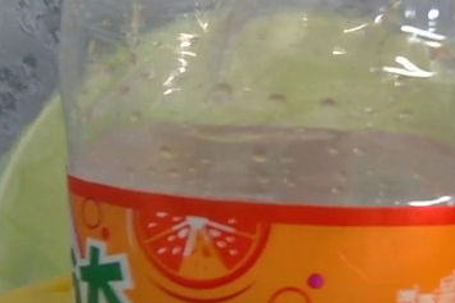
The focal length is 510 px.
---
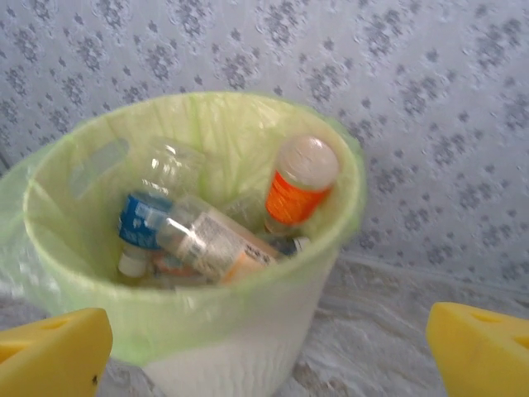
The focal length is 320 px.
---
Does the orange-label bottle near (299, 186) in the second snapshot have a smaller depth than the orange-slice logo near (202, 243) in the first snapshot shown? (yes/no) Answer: No
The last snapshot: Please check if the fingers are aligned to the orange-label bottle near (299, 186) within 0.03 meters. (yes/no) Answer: No
